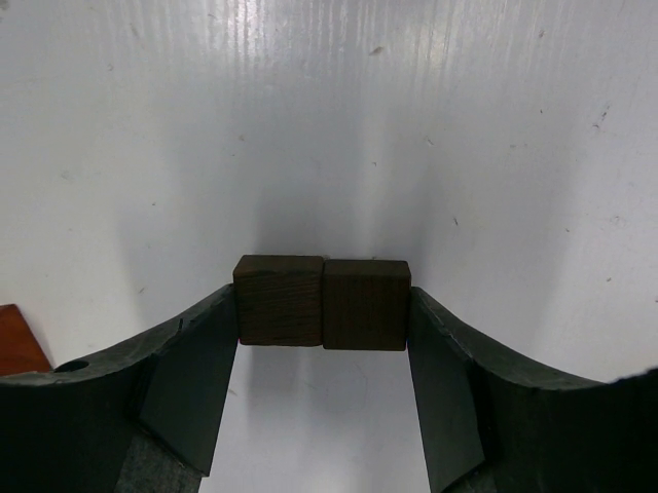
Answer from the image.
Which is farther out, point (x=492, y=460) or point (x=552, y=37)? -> point (x=552, y=37)
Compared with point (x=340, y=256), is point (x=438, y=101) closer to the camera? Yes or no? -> yes
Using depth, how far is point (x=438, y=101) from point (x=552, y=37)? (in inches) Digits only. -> 1.5
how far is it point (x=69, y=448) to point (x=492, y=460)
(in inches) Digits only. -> 2.6
